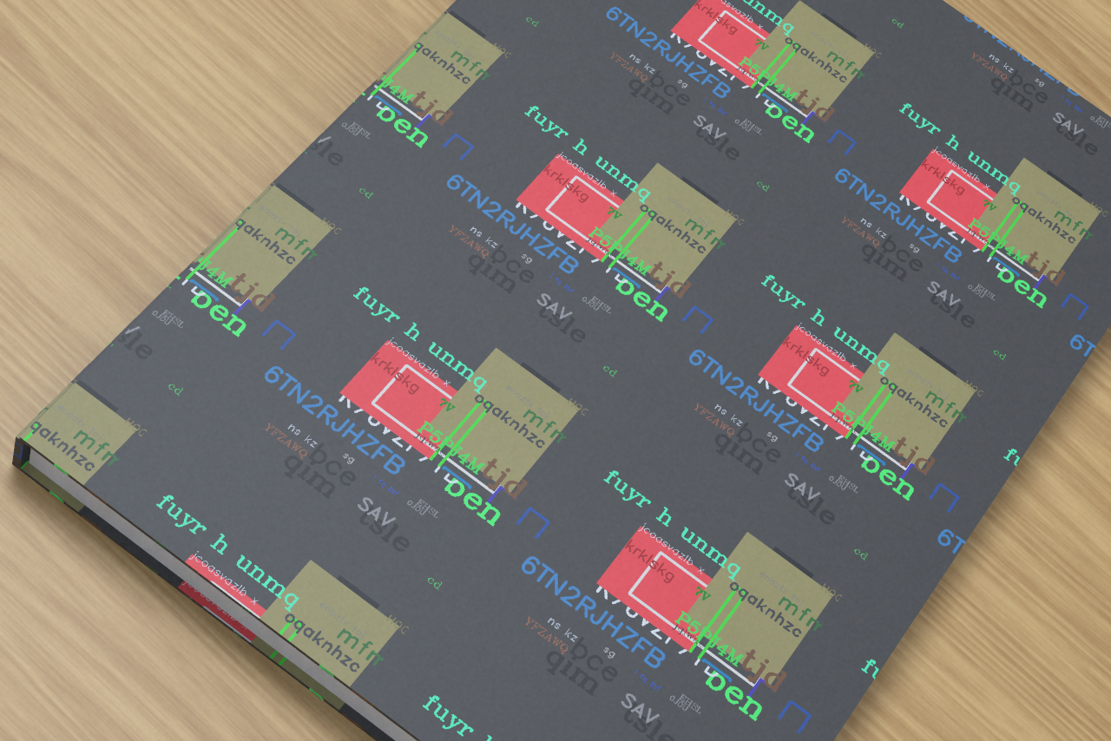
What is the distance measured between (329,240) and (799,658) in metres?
0.130

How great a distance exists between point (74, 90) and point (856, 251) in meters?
0.176

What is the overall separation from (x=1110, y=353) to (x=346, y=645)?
0.203 m

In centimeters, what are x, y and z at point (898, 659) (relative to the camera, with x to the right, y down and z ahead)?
(7.2, 6.0, 51.0)

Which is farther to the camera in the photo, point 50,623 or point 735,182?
point 735,182

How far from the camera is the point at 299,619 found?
18.36 inches

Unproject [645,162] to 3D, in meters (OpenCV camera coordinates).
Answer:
(0.020, -0.046, 0.542)

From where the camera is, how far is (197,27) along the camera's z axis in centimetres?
54.6

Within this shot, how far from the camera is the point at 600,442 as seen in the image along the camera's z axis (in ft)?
1.650

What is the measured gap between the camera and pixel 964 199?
0.560m

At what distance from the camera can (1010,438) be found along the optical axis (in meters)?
0.529

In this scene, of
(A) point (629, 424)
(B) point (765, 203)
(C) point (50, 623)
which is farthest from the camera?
(B) point (765, 203)

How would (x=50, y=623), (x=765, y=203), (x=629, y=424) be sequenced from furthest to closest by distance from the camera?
(x=765, y=203)
(x=629, y=424)
(x=50, y=623)

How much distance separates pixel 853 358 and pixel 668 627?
0.081 m

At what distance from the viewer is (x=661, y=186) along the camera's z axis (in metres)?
0.540

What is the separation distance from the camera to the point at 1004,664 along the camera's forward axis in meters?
0.516

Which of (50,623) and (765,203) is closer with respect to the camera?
(50,623)

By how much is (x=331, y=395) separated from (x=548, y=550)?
0.054m

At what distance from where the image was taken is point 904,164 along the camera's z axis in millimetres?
561

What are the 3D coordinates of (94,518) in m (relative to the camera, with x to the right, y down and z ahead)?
(-0.091, 0.029, 0.479)

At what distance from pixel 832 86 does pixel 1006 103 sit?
44 mm

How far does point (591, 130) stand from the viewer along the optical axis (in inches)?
21.37
